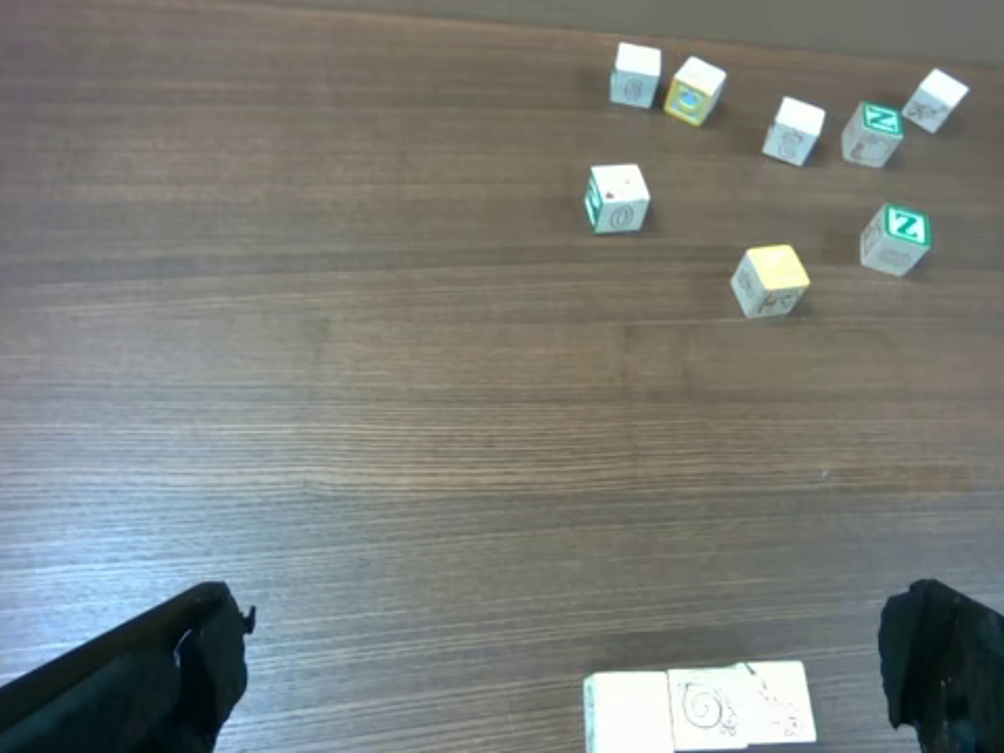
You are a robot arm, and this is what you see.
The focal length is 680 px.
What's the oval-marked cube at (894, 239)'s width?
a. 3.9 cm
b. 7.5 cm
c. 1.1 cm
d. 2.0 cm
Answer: a
